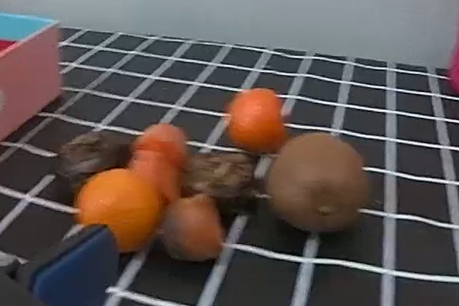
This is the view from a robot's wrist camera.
If the image were flipped left-to-right, on which side of the brown kiwi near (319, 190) would the orange near (117, 199) be, left or right?
A) left B) right
B
Which side of the brown kiwi, right or left in the image, would need padding to protect it from a sideways knock against the orange near (117, 199)?
A) right B) left
B
